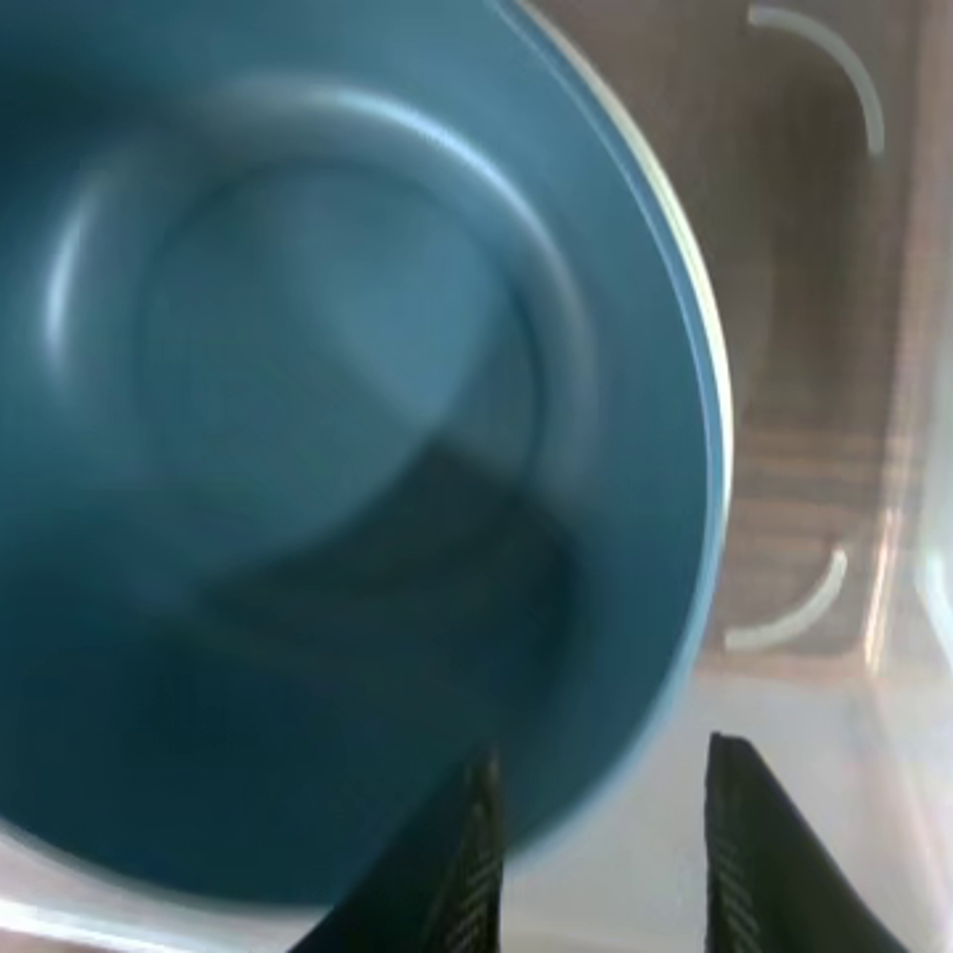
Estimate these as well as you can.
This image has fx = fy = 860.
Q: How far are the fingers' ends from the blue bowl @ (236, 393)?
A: About 13.8 centimeters from the blue bowl.
